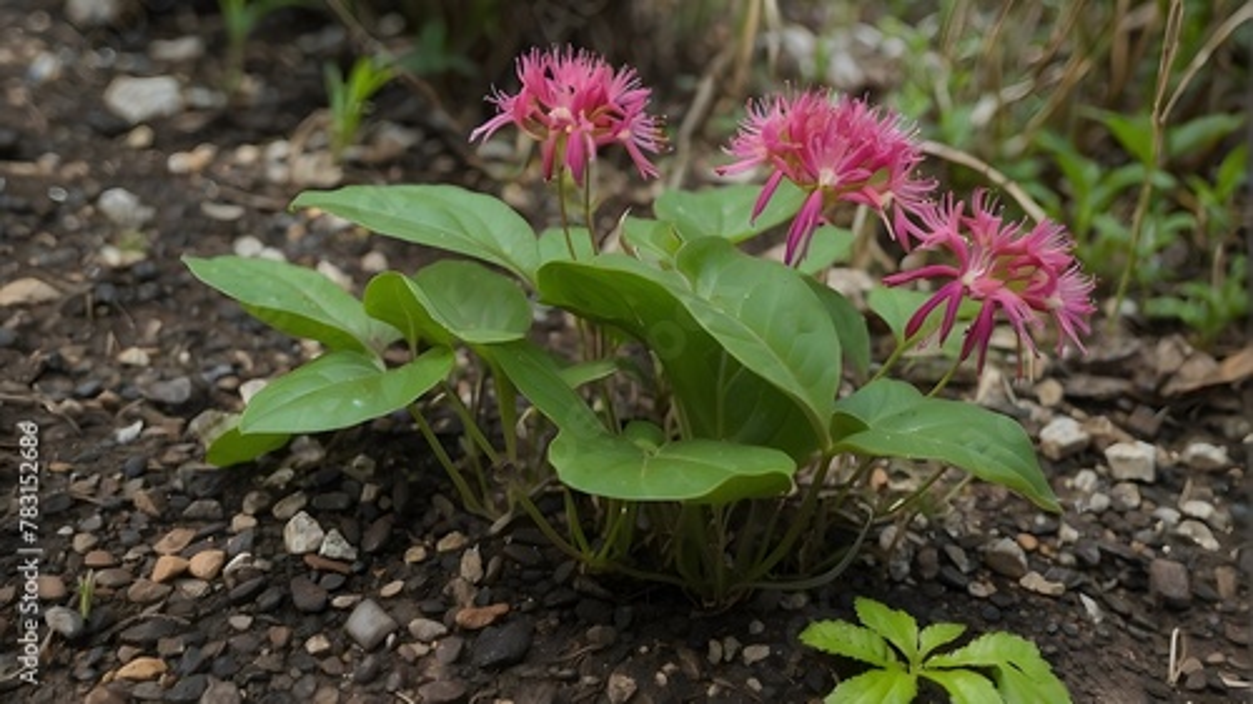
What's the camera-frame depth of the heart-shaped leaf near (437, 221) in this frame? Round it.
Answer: 79 centimeters
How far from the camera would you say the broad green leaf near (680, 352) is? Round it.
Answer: 76 centimeters
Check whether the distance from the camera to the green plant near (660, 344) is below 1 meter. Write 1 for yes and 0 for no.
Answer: 1
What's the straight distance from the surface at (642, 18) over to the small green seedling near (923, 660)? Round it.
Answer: 58 centimeters
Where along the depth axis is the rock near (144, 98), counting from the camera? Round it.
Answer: 115 centimeters
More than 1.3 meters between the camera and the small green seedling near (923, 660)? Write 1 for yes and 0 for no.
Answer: 0
